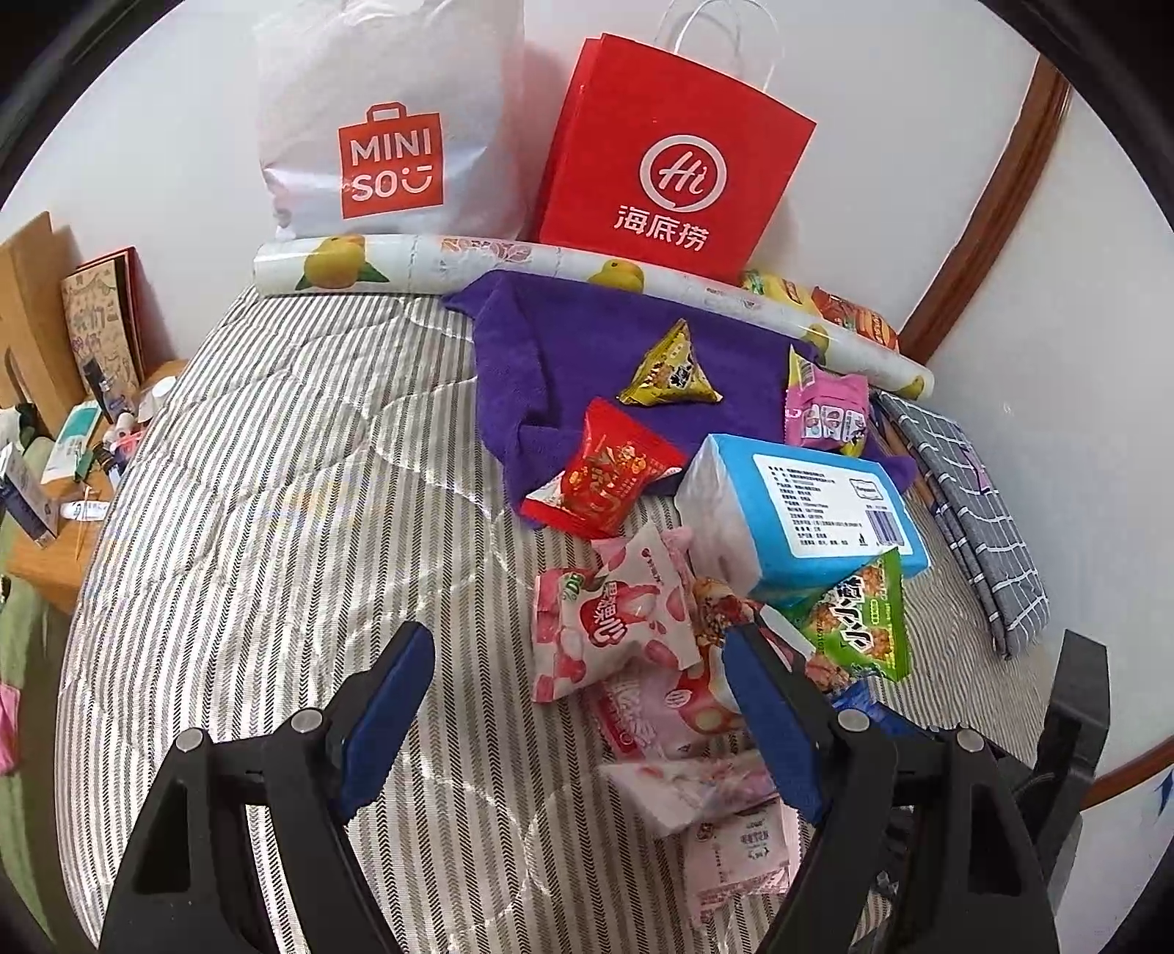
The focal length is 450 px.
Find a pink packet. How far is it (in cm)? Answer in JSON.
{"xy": [825, 410], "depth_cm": 32.8}
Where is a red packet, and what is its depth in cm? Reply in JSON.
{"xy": [602, 478], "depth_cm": 21.2}
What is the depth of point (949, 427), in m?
0.47
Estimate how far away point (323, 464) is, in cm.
22.5
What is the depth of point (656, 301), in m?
0.38
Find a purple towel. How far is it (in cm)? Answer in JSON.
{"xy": [587, 330], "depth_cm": 36.5}
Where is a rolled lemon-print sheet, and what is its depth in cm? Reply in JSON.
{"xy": [513, 257], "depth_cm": 33.2}
